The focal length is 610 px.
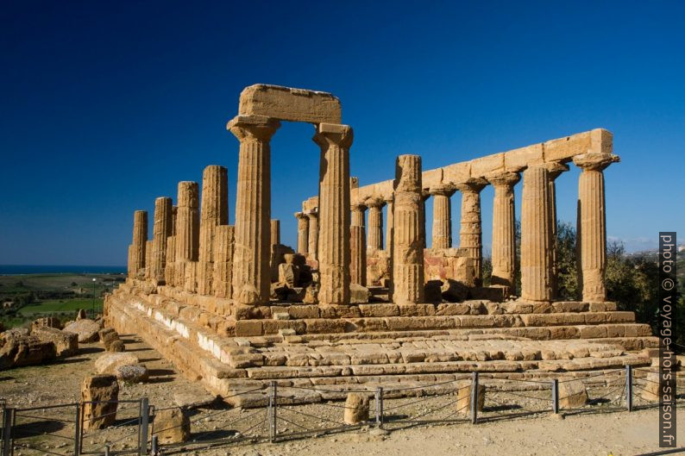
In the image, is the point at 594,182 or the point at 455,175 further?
the point at 455,175

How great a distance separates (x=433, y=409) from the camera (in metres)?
10.4

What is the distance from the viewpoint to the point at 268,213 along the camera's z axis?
14.9 meters

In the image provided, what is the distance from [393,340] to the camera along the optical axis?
47.3 feet

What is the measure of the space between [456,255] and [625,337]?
632 centimetres

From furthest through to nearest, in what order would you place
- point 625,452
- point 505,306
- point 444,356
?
point 505,306, point 444,356, point 625,452

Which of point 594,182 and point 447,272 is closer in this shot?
point 594,182

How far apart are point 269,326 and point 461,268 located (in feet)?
29.5

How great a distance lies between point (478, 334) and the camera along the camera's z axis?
15.2 m

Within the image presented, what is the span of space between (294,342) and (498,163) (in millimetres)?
11143

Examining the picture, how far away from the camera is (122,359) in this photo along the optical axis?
13812mm

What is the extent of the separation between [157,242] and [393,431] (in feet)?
64.6

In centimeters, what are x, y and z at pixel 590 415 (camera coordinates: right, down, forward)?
(412, 311, 1009)

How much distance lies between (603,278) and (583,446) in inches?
429

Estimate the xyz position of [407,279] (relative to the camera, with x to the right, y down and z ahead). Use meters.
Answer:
(1.70, 1.35, 15.83)

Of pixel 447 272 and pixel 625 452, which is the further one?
pixel 447 272

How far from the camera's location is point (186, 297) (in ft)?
63.3

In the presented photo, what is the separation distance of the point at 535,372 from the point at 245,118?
28.4 ft

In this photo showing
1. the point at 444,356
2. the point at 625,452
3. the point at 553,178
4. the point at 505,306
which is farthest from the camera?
the point at 553,178

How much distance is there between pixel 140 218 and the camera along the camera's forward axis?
107ft

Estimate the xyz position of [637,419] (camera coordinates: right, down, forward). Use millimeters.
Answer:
(4796, 3118, 9898)

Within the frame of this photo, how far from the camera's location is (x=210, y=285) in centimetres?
1864

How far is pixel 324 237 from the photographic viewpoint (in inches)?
599
